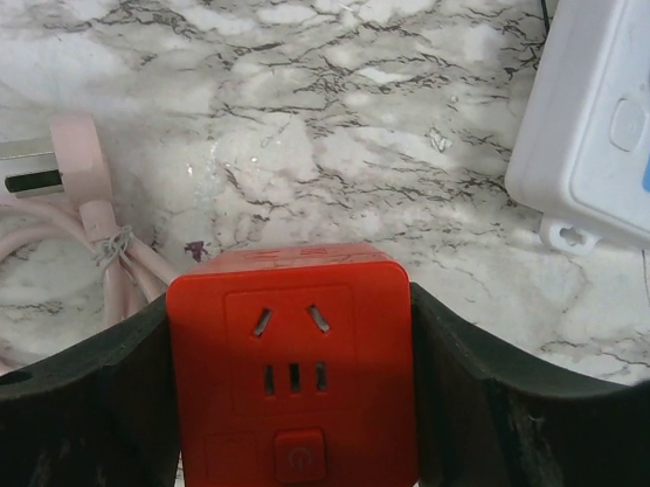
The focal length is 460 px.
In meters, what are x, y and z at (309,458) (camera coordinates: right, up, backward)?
(-0.004, -0.051, -0.109)

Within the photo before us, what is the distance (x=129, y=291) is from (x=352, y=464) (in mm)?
119

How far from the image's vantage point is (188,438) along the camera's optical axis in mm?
111

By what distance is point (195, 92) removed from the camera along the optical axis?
197 mm

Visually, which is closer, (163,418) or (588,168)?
(163,418)

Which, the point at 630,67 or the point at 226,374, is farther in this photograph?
the point at 630,67

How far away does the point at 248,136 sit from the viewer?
0.198 meters

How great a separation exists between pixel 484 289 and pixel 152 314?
5.57 inches

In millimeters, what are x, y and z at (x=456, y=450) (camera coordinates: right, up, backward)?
(25, -40, -89)

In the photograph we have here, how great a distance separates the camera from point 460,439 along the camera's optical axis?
0.086m

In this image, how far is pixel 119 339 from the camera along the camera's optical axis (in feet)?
0.319

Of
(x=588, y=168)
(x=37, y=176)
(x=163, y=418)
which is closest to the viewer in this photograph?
(x=163, y=418)

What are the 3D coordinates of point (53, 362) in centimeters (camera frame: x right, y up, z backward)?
(-5.2, -2.3, -8.6)

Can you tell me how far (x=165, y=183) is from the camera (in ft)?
0.654

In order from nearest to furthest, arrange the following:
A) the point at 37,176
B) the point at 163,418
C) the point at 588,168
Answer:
the point at 163,418 < the point at 588,168 < the point at 37,176

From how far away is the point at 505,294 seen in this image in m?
0.200

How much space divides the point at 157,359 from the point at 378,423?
54 millimetres

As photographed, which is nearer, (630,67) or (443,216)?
(630,67)

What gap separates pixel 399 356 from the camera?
11.1 centimetres

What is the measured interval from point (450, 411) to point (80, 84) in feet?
0.652

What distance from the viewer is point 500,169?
19.7 cm

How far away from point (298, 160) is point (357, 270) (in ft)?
0.328

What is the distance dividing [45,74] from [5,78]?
0.059 ft
